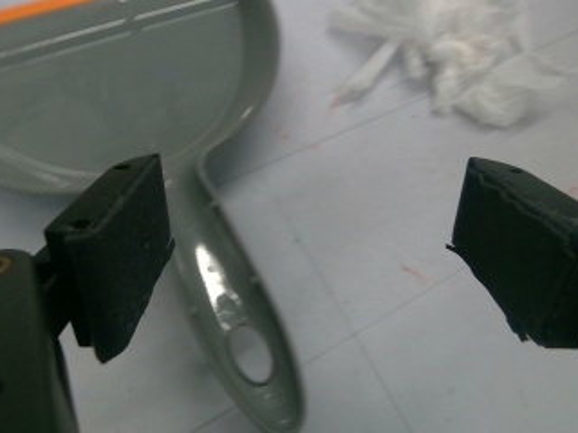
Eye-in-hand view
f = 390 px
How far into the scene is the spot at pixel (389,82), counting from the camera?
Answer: 227 millimeters.
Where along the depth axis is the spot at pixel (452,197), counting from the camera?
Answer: 202 millimeters.
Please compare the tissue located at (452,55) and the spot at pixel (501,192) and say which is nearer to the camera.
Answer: The spot at pixel (501,192).
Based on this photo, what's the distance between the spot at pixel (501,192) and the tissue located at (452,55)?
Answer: 166 millimeters.
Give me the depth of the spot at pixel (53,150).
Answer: 187 millimeters.
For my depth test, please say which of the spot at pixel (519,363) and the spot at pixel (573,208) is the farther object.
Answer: The spot at pixel (519,363).
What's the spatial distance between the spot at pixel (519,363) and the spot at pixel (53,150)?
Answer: 237 millimeters.
